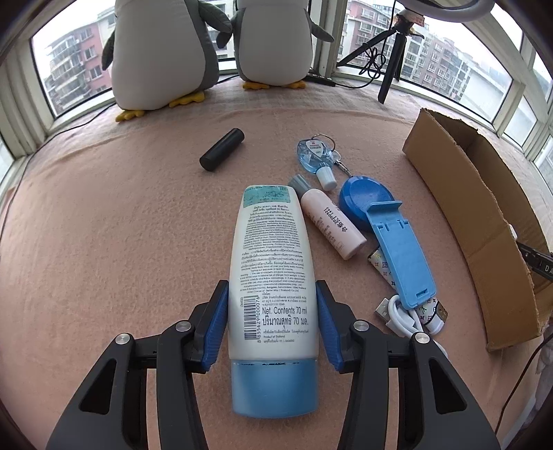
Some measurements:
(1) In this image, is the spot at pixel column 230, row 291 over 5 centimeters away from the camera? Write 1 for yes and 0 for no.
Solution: 1
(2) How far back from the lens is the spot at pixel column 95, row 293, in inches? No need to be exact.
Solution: About 4 inches
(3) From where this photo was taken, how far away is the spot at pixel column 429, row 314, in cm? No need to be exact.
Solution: About 11 centimeters
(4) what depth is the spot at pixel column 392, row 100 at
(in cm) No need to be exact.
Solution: About 32 centimeters
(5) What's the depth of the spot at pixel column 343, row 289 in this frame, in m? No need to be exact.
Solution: About 0.13 meters
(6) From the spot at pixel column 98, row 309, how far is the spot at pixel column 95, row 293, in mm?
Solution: About 14 millimeters
